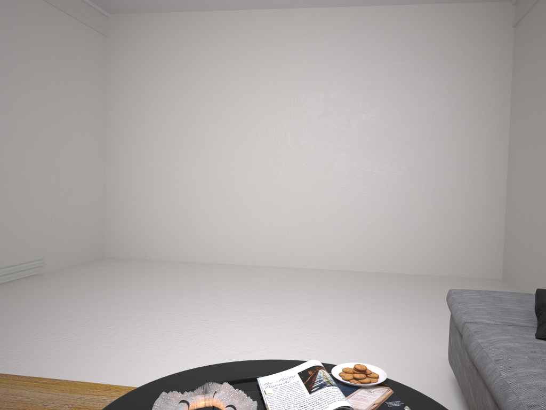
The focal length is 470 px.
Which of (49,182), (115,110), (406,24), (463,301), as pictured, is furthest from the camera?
(115,110)

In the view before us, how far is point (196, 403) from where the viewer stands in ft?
3.92

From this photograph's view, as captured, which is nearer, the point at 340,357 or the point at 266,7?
the point at 340,357

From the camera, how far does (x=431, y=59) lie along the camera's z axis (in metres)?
5.60

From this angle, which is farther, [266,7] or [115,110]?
[115,110]

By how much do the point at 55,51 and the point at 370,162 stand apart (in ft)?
12.5

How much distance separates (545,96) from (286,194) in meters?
3.01

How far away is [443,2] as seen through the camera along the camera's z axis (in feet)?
18.1

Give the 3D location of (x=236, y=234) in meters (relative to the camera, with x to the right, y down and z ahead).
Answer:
(-0.71, 0.37, 6.06)

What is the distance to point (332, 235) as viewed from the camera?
19.2 ft

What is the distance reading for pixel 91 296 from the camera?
4.20m

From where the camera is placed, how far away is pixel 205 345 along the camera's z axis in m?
3.01

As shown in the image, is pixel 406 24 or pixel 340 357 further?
pixel 406 24

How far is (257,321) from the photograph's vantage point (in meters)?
3.58

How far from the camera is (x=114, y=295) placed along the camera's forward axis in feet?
14.0

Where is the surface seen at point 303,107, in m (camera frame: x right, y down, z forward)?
(0.14, -1.22, 5.86)

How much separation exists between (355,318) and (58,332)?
2.15 m

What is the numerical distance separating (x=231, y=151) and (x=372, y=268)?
230 cm

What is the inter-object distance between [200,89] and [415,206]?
10.1ft

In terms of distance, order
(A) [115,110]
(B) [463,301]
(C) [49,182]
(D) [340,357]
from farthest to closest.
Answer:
1. (A) [115,110]
2. (C) [49,182]
3. (D) [340,357]
4. (B) [463,301]

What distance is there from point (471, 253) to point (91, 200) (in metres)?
4.75

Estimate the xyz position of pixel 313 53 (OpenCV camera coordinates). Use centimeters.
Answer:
(26, -187, 581)

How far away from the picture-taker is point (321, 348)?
3024mm
